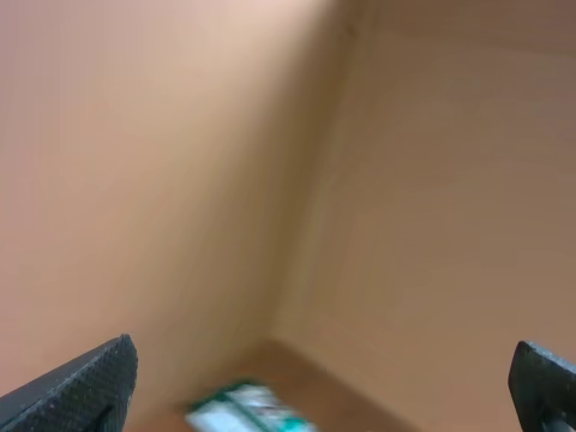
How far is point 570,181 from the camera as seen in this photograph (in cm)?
50.6

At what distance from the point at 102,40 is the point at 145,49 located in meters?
0.043

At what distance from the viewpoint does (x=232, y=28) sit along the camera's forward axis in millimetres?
453

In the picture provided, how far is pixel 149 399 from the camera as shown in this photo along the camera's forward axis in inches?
23.34

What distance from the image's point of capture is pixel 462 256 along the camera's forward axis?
60.9 centimetres

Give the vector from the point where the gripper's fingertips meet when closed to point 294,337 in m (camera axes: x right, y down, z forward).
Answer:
(0.008, 0.228, 0.746)

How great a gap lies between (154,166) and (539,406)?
42.7cm

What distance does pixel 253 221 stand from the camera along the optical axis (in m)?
0.632

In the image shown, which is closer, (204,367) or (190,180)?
(190,180)

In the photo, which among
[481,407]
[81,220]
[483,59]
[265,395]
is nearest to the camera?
[81,220]

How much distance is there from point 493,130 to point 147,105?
1.559 ft

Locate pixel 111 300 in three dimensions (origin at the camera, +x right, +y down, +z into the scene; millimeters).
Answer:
(-203, 98, 468)

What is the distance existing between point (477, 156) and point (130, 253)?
503 mm

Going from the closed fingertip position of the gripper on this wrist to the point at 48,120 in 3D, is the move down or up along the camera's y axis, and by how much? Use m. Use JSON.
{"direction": "up", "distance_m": 0.114}

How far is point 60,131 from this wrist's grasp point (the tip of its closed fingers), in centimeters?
34.5

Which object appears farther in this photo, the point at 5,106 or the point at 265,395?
the point at 265,395

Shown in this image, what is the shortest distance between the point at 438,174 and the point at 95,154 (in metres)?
0.485

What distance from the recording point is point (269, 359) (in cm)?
80.0

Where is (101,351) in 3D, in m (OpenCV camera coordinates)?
(-0.039, 0.029, 0.086)

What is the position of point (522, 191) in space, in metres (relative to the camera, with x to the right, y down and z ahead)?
(0.347, -0.036, 0.544)

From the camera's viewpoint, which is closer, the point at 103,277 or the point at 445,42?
the point at 103,277

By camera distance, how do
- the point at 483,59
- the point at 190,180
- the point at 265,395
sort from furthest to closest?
the point at 265,395 > the point at 483,59 > the point at 190,180

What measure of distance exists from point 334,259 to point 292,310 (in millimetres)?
160

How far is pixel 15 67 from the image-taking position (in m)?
0.308

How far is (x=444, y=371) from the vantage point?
651 millimetres

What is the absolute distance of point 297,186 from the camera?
0.696 m

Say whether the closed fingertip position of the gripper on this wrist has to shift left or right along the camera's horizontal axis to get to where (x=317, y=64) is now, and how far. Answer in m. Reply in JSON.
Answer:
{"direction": "right", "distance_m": 0.039}
